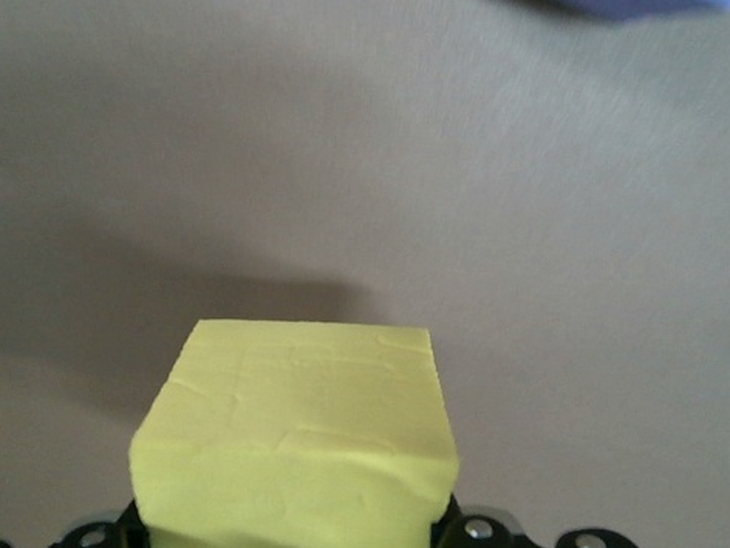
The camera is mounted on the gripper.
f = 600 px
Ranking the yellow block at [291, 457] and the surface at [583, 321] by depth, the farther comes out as the surface at [583, 321].
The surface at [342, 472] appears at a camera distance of 112 mm.
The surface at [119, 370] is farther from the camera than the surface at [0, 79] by 35 mm.
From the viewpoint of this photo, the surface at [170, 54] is 176 mm away.
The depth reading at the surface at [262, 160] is 187 mm.
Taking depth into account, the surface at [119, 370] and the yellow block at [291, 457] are 125 mm apart.
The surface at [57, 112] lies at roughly 180 mm from the camera.
